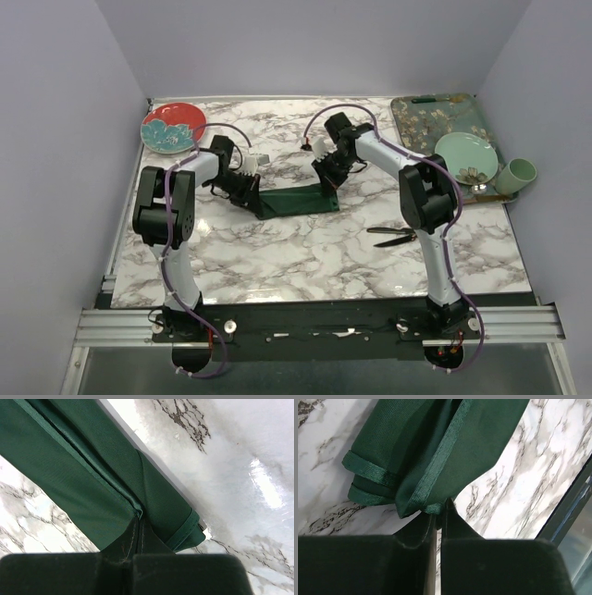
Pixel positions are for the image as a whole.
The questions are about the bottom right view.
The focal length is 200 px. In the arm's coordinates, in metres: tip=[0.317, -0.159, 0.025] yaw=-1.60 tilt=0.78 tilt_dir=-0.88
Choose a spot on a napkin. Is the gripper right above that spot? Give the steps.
Napkin: at (454, 420)
Where the gripper would land: (435, 497)
Error right in the image ≈ 0.000 m
Error up in the image ≈ 0.061 m
Image right, in the arm's axes = (cos(yaw), sin(yaw)) = (cos(-1.60), sin(-1.60)) = (-0.029, -1.000)
Image up, in the arm's axes = (-sin(yaw), cos(yaw)) = (1.000, -0.029)
Move = error right * image right + error up * image up = 0.000 * (-0.029, -1.000) + 0.061 * (1.000, -0.029) = (0.061, -0.002) m
Goal = tip + move = (0.317, -0.159) + (0.061, -0.002) = (0.378, -0.161) m
Distance to move = sqrt(0.061^2 + (-0.002)^2) = 0.061 m
Lined up (within 0.02 m)? 0.061 >= 0.02, so no
